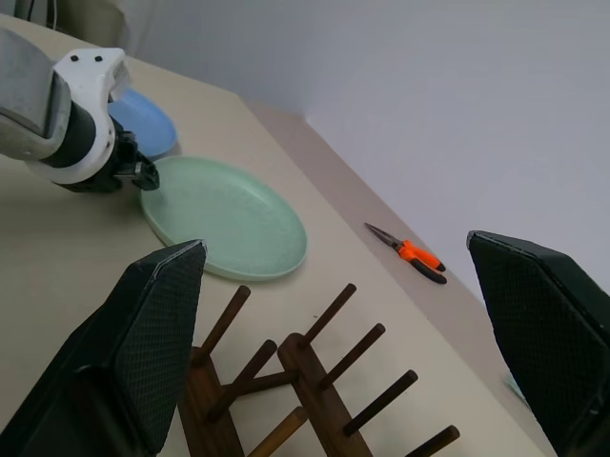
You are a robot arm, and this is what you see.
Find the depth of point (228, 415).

239 mm

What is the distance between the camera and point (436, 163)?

685 mm

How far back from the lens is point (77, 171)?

263 mm

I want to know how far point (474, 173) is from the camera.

641 mm

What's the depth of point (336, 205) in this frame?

633 mm

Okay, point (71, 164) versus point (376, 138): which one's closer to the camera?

point (71, 164)

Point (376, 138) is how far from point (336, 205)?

220 mm

